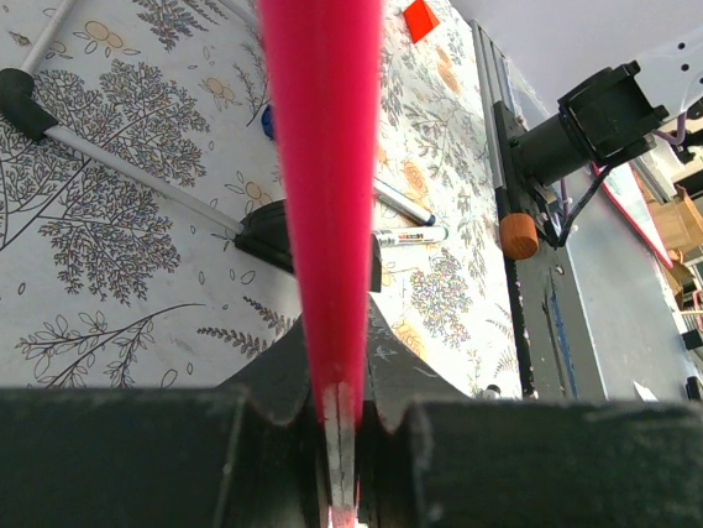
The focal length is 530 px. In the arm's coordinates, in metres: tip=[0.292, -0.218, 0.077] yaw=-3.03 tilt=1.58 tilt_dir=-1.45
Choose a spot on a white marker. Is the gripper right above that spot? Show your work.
White marker: at (410, 236)
Going straight down, the gripper lands at: (205, 385)
Gap right in the image ~ 0.119 m
Gap up in the image ~ 0.139 m
Image right, in the arm's axes = (cos(yaw), sin(yaw)) = (cos(-3.03), sin(-3.03)) = (-0.994, -0.111)
Image up, in the arm's axes = (-sin(yaw), cos(yaw)) = (0.111, -0.994)
Move = gap right * image right + gap up * image up = 0.119 * (-0.994, -0.111) + 0.139 * (0.111, -0.994) = (-0.103, -0.151) m
Goal = tip + move = (0.292, -0.218) + (-0.103, -0.151) = (0.189, -0.369) m
Distance to move = sqrt((-0.103)**2 + (-0.151)**2) = 0.183 m
Lined up (within 0.02 m)? 0.183 >= 0.02, so no
